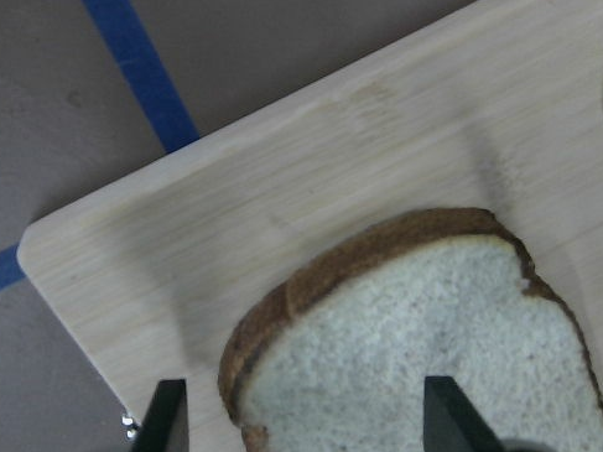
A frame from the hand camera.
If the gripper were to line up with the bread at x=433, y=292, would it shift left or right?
right
